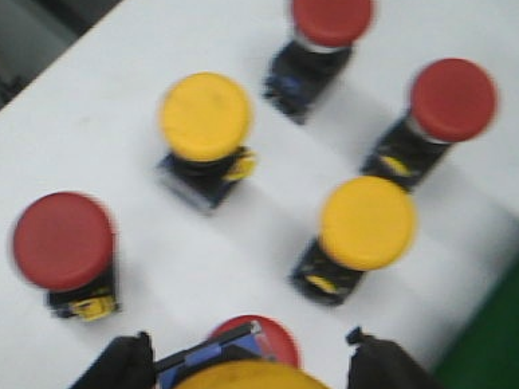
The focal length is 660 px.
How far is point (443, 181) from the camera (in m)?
0.343
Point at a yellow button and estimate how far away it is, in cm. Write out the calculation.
Pixel: (204, 107)
Edges: (164, 133), (248, 99)
Size in pixels = sqrt((248 - 164)^2 + (133 - 99)^2) = 91 px
Actual size: about 3.7 cm
Distance from the camera = focal length * actual size / size in pixels = 660 * 3.7 / 91 = 26.8 cm
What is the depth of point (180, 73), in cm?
34.9
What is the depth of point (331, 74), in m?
0.313
